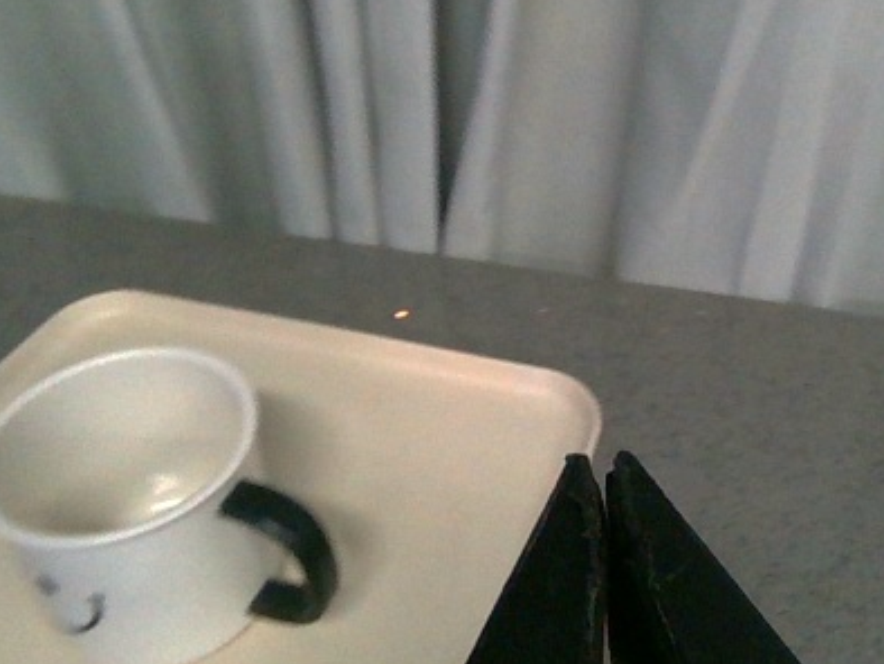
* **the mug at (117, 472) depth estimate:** 0.359 m
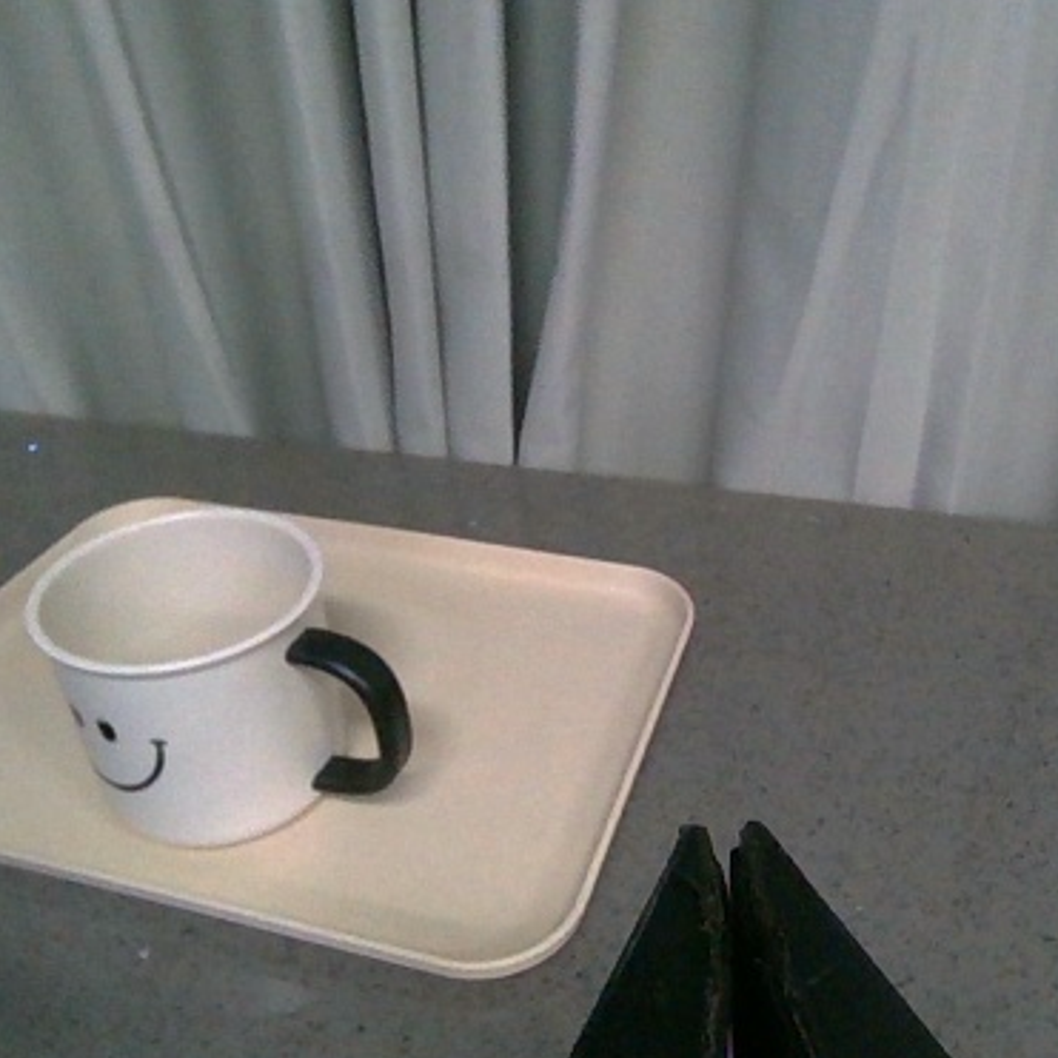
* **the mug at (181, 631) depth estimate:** 0.421 m
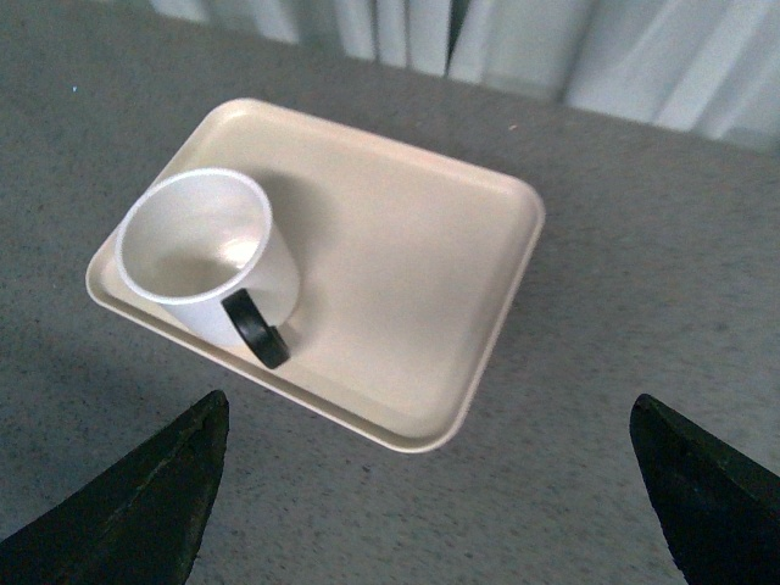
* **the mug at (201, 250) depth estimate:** 0.358 m
